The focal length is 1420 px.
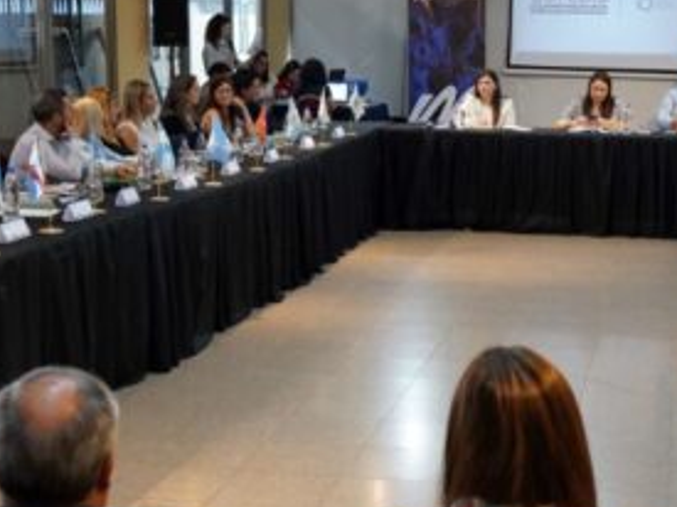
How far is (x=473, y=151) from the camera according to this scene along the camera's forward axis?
32.3 feet

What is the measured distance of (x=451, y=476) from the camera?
1827 mm

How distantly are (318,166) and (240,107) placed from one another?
1.40 m

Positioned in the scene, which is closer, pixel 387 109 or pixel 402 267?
pixel 402 267

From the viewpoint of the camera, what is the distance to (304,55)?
16.0 m

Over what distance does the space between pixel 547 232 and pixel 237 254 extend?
353 cm

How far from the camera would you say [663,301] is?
738 centimetres

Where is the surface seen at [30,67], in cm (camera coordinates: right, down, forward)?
(-214, -129, 1004)

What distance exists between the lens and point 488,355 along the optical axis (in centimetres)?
186

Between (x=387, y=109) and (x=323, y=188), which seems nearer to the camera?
(x=323, y=188)

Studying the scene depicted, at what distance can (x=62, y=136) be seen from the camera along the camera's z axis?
7017 millimetres

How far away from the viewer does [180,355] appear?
6.08 m

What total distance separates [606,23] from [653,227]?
19.2 feet

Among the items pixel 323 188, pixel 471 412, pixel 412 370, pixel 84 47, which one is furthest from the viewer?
pixel 84 47

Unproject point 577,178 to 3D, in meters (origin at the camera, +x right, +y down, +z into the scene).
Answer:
(1.64, -0.51, 9.70)

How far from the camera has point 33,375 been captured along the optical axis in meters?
2.05

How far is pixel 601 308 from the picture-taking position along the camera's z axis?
23.5 feet

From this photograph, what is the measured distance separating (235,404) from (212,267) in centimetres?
124

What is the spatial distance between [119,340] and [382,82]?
34.7 feet

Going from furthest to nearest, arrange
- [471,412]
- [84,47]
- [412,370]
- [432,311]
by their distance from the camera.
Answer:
[84,47] → [432,311] → [412,370] → [471,412]

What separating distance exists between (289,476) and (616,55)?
1132cm

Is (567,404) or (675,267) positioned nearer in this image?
(567,404)

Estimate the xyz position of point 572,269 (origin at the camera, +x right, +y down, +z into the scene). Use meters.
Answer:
(1.38, 0.09, 8.33)
